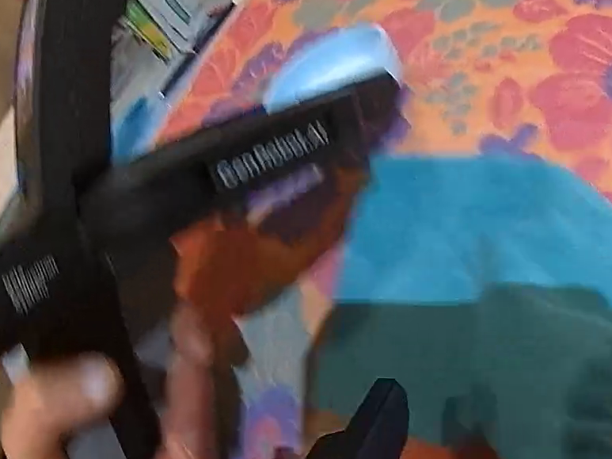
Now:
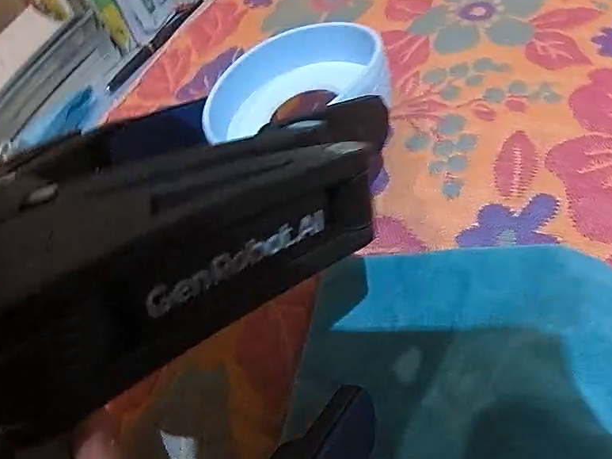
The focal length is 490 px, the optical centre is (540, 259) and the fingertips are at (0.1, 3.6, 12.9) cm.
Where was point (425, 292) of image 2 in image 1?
[434, 212]
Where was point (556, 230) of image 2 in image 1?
[538, 148]
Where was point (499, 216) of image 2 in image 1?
[495, 143]
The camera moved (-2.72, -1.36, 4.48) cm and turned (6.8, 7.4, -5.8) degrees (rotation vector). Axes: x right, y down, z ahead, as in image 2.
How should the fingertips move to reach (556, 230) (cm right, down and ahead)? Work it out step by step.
In image 1: (538, 148)
Lens distortion: small
Without the rotation = (538, 148) rotated by (-6.8, -7.4, 5.8) degrees = (483, 204)
Disparity in x = 483 - 556 = -73 px
Pixels from centre = 483 - 540 = -57 px
Depth = (focal length · move right - pixels from centre · move ahead) / disparity = (490 · (-2.72) - (-57) · 4.48) / (-73) = (-1332.8 - (-255.36)) / (-73) = -1077.44 / (-73) = 14.8 cm
Right of the camera = (x - centre x) · depth / focal length = (556 - 540) · 14.8 / 490 = 0.5 cm
Down from the camera = (y - centre y) · depth / focal length = (230 - 259) · 14.8 / 490 = -0.9 cm
From the fingertips = (right, down, depth) - fingertips = (0.5, -0.9, 14.8) - (0.1, 3.6, 12.9) = (0.4, -4.5, 1.9) cm
Between the fingers? no
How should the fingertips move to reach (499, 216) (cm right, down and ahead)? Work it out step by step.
In image 1: (495, 143)
Lens distortion: small
Without the rotation = (495, 143) rotated by (-6.8, -7.4, 5.8) degrees = (441, 194)
Disparity in x = 441 - 499 = -58 px
Pixels from centre = 441 - 540 = -99 px
Depth = (focal length · move right - pixels from centre · move ahead) / disparity = (490 · (-2.72) - (-99) · 4.48) / (-58) = (-1332.8 - (-443.52)) / (-58) = -889.28 / (-58) = 15.3 cm
Right of the camera = (x - centre x) · depth / focal length = (499 - 540) · 15.3 / 490 = -1.3 cm
Down from the camera = (y - centre y) · depth / focal length = (216 - 259) · 15.3 / 490 = -1.3 cm
From the fingertips = (right, down, depth) - fingertips = (-1.3, -1.3, 15.3) - (0.1, 3.6, 12.9) = (-1.4, -4.9, 2.4) cm
Between the fingers? no
